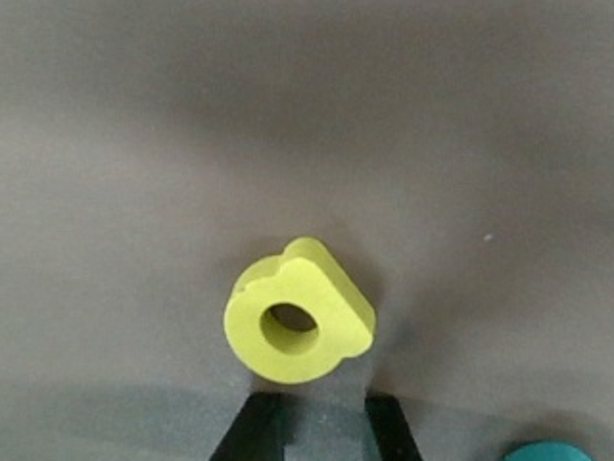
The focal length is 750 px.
* **pixel <555, 231> camera distance:** 13.4 centimeters
* **pixel <56, 436> camera distance:** 16.9 centimeters
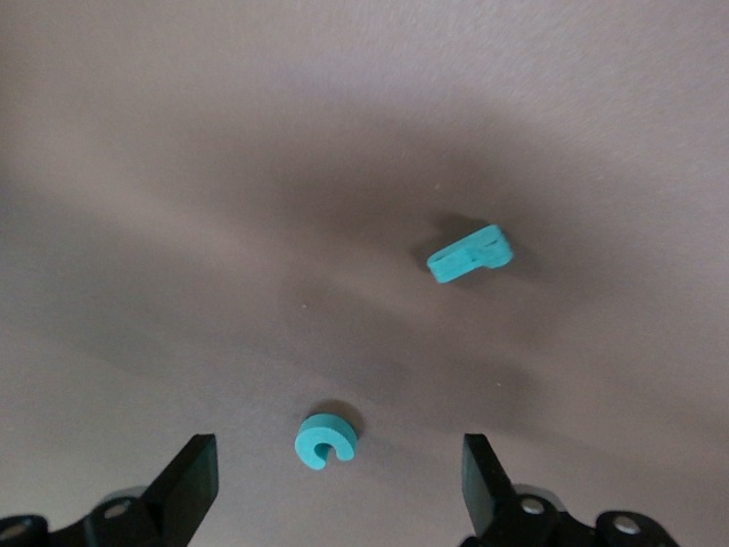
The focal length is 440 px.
* **pixel <328, 274> camera distance:** 15.6 centimeters
* **pixel <521, 329> camera distance:** 15.5 centimeters
